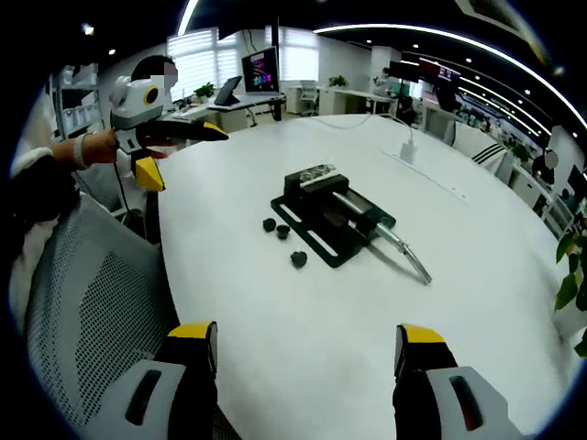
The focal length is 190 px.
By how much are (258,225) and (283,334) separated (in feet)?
0.506

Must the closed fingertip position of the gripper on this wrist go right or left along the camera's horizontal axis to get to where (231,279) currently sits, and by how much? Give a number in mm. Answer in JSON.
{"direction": "left", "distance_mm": 84}

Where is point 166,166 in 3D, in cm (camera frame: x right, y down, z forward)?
(-40.1, -19.5, 45.1)

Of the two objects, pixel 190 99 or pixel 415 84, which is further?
pixel 415 84

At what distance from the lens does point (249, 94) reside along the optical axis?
33.09 inches

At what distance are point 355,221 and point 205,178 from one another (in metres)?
0.325

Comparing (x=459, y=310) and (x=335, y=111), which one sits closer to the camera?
(x=459, y=310)

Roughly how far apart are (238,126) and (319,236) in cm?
308.1

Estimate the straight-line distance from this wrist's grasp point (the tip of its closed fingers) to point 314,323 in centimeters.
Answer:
5.6

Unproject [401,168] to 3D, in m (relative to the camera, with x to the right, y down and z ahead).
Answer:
(0.251, -0.162, 0.427)

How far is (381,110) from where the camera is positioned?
3.193m

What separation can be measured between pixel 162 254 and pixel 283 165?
30.0 cm

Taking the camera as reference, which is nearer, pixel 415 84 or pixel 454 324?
pixel 454 324

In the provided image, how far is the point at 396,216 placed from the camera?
0.290 m

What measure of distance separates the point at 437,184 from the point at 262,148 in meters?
0.469

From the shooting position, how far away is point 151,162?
0.144 meters

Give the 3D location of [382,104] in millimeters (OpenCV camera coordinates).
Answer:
(1652, -2597, 3099)

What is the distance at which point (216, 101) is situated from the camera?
721mm

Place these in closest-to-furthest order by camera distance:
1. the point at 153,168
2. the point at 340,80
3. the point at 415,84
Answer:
the point at 153,168 → the point at 415,84 → the point at 340,80

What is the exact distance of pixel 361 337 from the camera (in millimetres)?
162

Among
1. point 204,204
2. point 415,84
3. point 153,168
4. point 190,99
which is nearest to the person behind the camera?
point 153,168

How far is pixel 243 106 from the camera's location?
0.629 m

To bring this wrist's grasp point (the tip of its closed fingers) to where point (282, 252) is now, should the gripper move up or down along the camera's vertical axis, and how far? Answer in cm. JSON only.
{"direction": "up", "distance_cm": 3.7}

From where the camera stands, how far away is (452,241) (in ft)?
0.823

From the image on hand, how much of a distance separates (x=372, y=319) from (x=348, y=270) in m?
0.064

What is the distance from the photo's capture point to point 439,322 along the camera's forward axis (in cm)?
16.3

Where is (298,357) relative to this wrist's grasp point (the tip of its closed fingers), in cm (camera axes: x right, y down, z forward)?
(-0.7, 5.1, 2.4)
